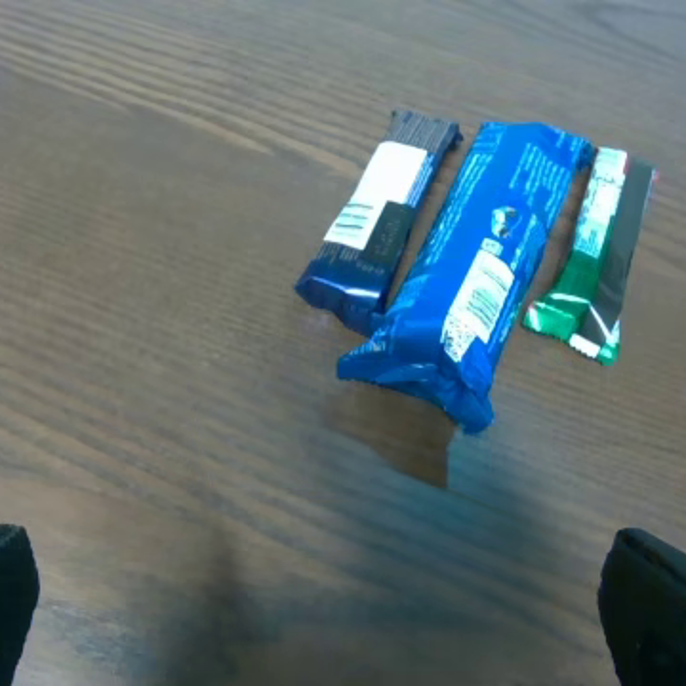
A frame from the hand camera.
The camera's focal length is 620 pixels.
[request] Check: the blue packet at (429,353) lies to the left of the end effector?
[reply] No.
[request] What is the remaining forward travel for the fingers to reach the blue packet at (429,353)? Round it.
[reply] 11 cm.
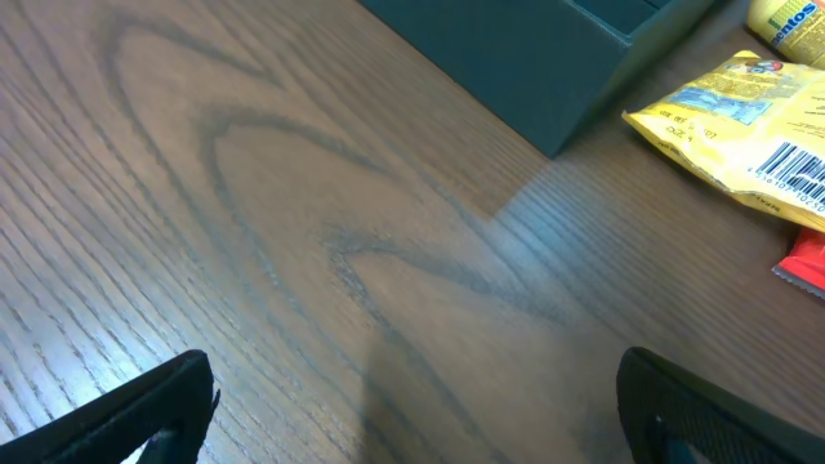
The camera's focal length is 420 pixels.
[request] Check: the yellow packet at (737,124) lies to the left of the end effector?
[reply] No.
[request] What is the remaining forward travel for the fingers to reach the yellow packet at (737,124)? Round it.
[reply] 14 cm.
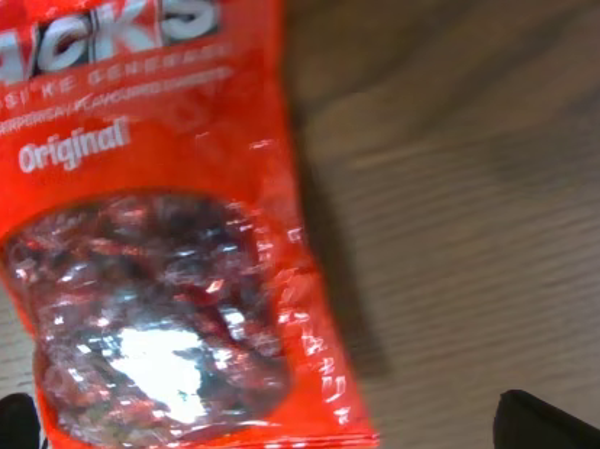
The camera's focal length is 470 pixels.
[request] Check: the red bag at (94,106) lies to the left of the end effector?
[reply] Yes.
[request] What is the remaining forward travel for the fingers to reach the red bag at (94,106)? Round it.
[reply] 5 cm.
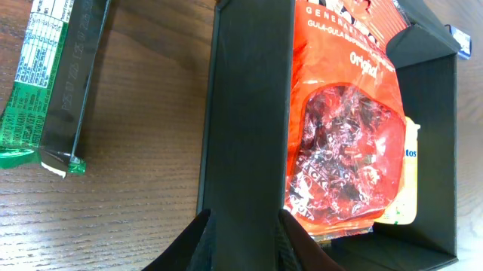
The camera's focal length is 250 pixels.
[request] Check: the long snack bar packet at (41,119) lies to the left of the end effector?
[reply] Yes.
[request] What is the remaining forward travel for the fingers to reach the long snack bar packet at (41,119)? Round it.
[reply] 3 cm.
